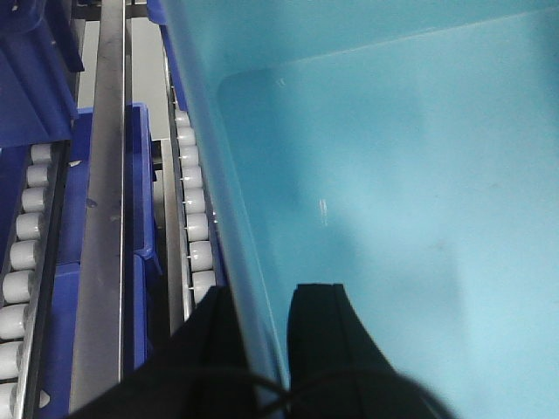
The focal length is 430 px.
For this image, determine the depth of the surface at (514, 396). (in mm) 184 millimeters
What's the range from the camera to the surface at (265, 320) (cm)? 18.6 centimeters
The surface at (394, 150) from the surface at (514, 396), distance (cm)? 11.8 centimeters
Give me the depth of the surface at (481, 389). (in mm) 187 millimeters
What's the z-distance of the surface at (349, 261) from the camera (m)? 0.203 meters
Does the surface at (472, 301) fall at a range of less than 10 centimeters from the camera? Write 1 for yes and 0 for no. 0
